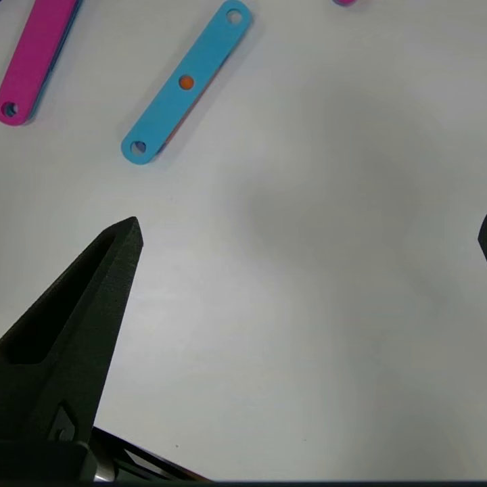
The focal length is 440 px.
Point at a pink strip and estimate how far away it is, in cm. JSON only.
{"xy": [26, 93], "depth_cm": 26.2}
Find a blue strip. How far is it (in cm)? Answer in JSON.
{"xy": [221, 36], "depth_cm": 27.0}
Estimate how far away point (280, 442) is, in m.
0.302
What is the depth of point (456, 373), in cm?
31.0
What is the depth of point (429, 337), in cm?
30.7
